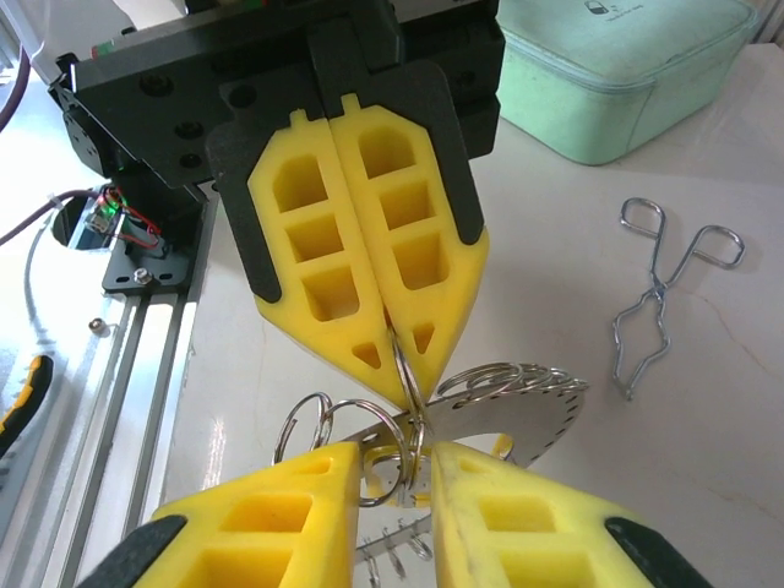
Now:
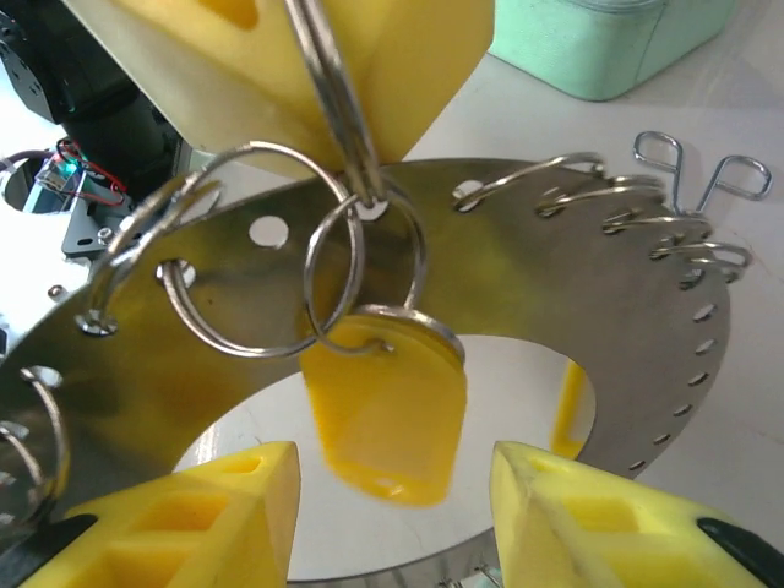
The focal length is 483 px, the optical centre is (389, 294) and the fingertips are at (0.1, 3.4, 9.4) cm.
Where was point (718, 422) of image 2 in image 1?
[672, 478]
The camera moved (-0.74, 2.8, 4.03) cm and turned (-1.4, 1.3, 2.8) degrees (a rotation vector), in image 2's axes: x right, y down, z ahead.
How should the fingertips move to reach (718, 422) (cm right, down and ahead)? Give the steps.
In image 1: (672, 478)
Lens distortion: small
With the camera's turn undone = (672, 478) rotated by (1.4, -1.3, -2.8) degrees = (663, 449)
Disparity in x = 663 - 718 = -55 px
Pixels from centre = 663 - 389 = 274 px
Depth = (focal length × move right - pixels from centre × move ahead) / disparity = (483 × (-0.74) - 274 × 4.03) / (-55) = (-357.42 - 1104.22) / (-55) = -1461.64 / (-55) = 26.6 cm
Right of the camera ≈ 18.4 cm
Down from the camera ≈ 7.1 cm
From the fingertips = (right, down, depth) - fingertips = (18.4, 7.1, 26.6) - (0.1, 3.4, 9.4) = (18.3, 3.7, 17.2) cm
Would closing now pinch that exact spot? no
